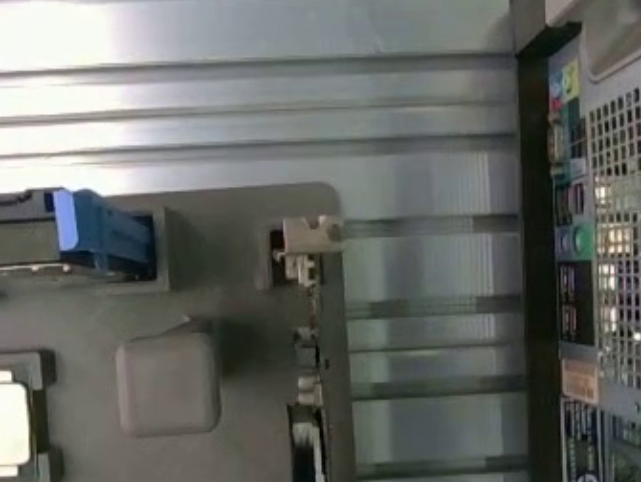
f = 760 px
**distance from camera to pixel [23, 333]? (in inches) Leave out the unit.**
13.8

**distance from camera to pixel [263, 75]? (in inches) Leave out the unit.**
14.7

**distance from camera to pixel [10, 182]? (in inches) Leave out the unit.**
14.3

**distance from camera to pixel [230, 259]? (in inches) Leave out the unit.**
14.2

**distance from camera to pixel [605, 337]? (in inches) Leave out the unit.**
12.2

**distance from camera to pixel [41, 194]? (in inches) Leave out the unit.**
8.2

